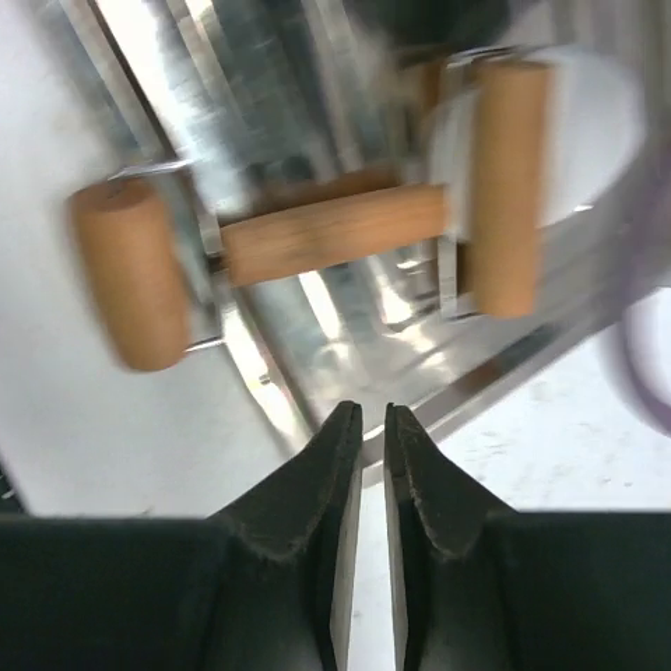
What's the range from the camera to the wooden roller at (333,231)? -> Roughly 21.9 centimetres.
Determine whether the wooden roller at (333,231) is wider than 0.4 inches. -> yes
